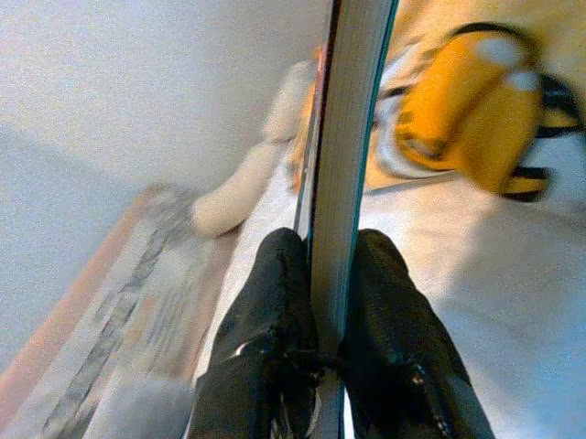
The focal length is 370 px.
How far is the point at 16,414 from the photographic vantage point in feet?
2.973

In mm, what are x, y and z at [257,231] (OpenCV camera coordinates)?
(-97, 46, 1006)

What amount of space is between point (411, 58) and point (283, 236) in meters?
0.226

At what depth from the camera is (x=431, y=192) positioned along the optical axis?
0.865 feet

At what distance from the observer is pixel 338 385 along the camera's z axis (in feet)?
0.237

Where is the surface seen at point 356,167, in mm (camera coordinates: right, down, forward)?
(12, -9, 69)

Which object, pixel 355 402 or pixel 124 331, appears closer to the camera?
pixel 355 402

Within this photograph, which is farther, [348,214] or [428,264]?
[428,264]

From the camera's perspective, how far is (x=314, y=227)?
0.073 m

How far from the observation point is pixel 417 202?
277 mm

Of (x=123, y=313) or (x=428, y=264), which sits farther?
(x=123, y=313)

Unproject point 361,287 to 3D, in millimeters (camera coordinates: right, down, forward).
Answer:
(13, 14, 70)

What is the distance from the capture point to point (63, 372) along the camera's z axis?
0.981m

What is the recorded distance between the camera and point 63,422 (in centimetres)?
90.9

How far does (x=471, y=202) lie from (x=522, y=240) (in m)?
0.048

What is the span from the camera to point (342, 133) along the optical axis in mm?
68

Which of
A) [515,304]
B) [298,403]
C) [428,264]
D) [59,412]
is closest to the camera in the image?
[298,403]

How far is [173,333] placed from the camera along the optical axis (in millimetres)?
1102

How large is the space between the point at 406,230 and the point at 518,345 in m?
0.126

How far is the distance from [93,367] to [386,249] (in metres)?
1.158

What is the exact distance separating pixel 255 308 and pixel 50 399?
3.804 feet

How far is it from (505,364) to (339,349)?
0.423 ft

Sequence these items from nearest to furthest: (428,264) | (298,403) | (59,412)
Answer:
(298,403) < (428,264) < (59,412)
